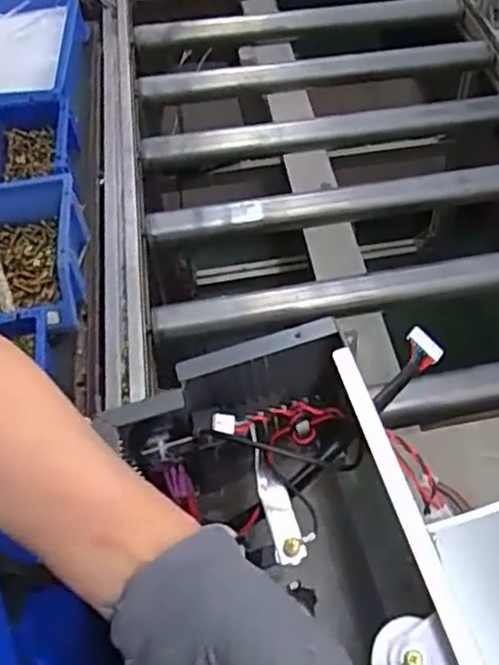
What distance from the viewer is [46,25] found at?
3.315ft

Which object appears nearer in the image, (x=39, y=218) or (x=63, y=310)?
(x=63, y=310)

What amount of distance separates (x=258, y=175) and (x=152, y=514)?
3.339 feet

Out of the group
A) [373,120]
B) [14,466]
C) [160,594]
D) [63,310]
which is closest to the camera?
[160,594]

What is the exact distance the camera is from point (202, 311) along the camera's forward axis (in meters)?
0.794

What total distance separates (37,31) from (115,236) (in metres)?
0.418

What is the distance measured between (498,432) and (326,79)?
0.662 m

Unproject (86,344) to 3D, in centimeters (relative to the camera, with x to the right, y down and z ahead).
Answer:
(-16.6, 0.9, 72.7)

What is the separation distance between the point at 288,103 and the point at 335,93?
0.227 meters

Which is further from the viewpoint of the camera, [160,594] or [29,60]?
[29,60]

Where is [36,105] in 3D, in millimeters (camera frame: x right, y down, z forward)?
(-269, -288, 854)

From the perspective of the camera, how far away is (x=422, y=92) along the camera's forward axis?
107.1cm

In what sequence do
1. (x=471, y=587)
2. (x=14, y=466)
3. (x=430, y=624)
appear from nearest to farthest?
(x=14, y=466) → (x=430, y=624) → (x=471, y=587)

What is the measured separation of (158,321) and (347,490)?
0.288m

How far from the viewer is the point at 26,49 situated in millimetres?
1018

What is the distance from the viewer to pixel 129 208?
86.2 centimetres

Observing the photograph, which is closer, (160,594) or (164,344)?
(160,594)

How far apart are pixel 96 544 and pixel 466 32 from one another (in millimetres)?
1105

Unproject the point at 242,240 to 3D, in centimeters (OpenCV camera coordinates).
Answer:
(-1.5, -21.6, 157.2)

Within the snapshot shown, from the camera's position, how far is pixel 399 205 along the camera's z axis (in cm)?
89.7

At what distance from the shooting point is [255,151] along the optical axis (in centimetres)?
97.3

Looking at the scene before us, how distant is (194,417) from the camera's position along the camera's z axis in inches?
20.22

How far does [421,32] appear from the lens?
1.142 m
